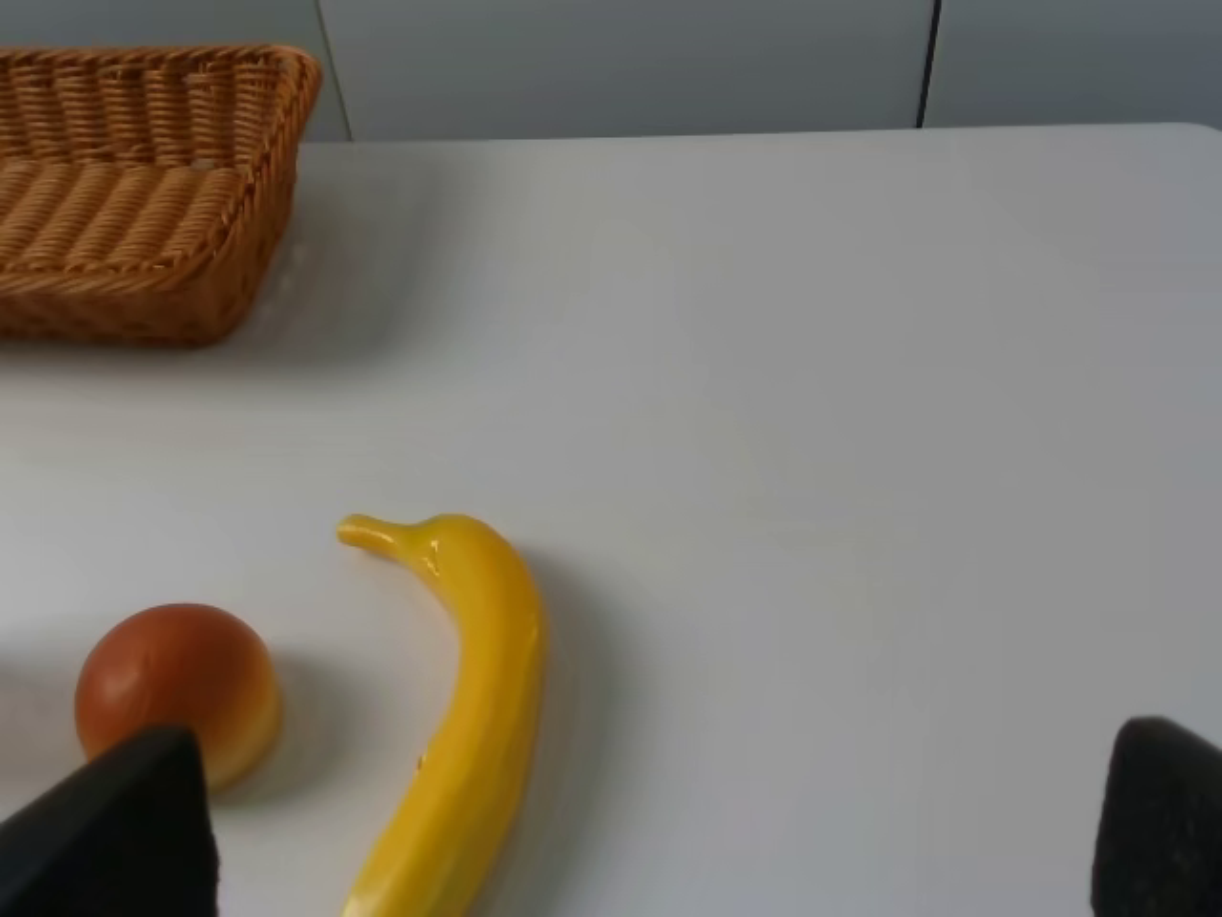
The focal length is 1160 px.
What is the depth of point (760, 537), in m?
0.470
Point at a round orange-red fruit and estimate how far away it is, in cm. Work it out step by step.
Location: (182, 690)
Opposite edges: (85, 666), (281, 716)
Size in the image = sqrt((281 - 85)**2 + (716 - 666)**2) = 202 px
Real size ~ 6.6 cm
Distance from the camera = focal length * real size / size in the image = 1160 * 6.6 / 202 = 37.9 cm
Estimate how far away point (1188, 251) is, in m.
0.583
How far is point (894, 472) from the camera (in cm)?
49.1
